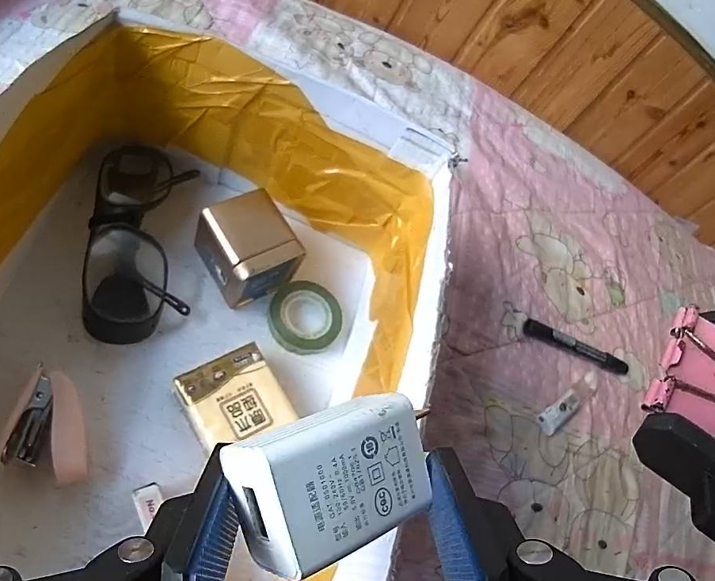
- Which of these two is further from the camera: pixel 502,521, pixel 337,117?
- The farther one is pixel 337,117.
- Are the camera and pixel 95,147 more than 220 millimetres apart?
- Yes
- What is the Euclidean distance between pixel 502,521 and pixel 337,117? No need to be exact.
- Somewhere around 238 millimetres.
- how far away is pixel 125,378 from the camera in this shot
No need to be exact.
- Estimated at 252 millimetres.
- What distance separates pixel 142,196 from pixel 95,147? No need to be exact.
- About 54 millimetres, straight-line.
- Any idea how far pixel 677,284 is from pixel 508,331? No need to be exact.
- About 362 millimetres, straight-line.
